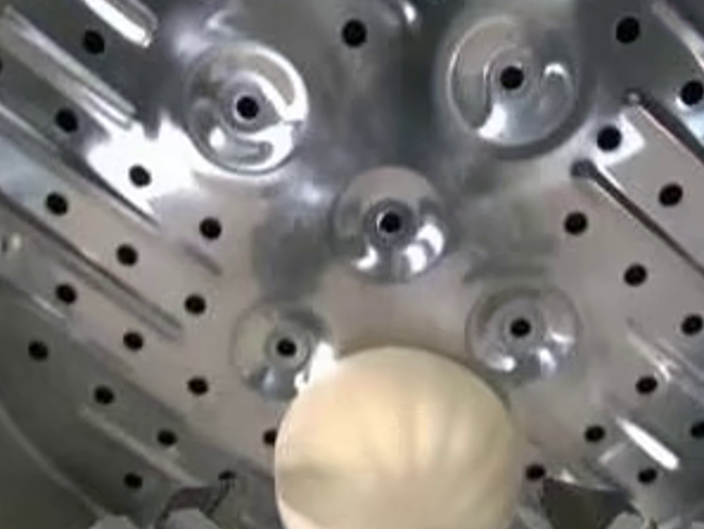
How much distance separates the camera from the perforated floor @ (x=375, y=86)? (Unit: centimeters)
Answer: about 21.3 centimetres
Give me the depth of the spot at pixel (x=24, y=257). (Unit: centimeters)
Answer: about 23.6 centimetres
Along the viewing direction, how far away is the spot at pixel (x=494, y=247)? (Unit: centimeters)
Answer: about 22.6 centimetres
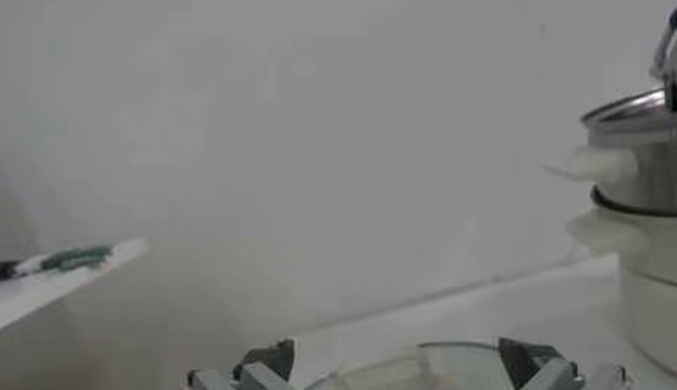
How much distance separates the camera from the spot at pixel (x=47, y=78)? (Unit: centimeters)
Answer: about 74.3 centimetres
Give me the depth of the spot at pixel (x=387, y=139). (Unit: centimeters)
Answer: about 70.7 centimetres
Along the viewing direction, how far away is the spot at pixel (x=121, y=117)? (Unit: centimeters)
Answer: about 74.1 centimetres
